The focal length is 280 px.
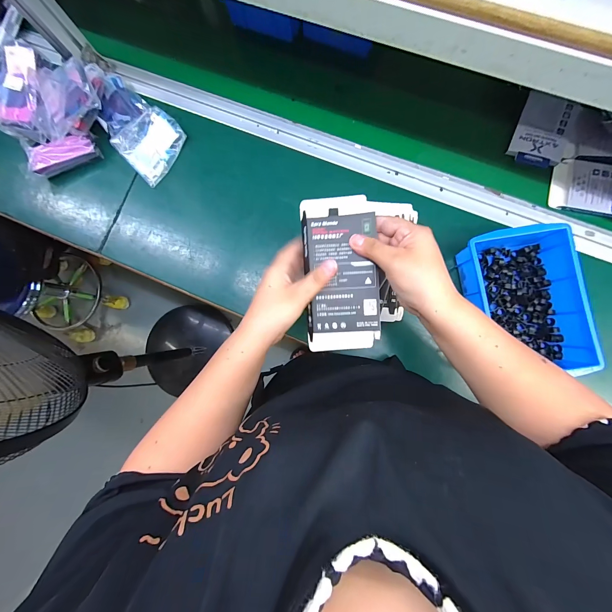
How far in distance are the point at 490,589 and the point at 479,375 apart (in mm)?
185

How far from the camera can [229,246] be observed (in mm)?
472

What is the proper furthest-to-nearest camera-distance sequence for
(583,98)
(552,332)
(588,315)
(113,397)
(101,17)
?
(113,397), (101,17), (552,332), (588,315), (583,98)

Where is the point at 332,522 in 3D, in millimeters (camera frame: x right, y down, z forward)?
(14, 111, 146)

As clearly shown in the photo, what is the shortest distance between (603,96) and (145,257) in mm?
604

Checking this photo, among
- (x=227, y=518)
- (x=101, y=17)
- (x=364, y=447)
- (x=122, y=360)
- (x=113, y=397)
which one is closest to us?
(x=227, y=518)

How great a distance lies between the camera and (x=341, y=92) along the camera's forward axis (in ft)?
1.577

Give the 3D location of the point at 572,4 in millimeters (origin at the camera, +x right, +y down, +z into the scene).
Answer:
(279, -316, 298)

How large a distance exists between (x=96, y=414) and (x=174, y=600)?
79.21 inches

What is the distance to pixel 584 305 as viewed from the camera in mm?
371

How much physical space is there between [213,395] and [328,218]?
225 mm

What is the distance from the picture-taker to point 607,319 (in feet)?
1.434

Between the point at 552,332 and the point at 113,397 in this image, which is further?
the point at 113,397

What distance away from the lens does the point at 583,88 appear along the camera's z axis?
0.878 ft

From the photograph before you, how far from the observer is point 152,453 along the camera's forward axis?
0.267m

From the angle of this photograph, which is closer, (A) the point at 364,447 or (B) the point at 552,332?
(A) the point at 364,447

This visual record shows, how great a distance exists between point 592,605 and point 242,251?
0.466 m

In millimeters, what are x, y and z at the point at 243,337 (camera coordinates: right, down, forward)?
(-65, 33, 295)

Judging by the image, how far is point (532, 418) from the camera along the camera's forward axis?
0.246 meters

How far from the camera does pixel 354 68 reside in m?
0.476

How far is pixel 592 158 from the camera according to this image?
44.1 cm

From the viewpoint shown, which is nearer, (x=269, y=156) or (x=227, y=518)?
(x=227, y=518)

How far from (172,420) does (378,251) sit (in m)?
0.267
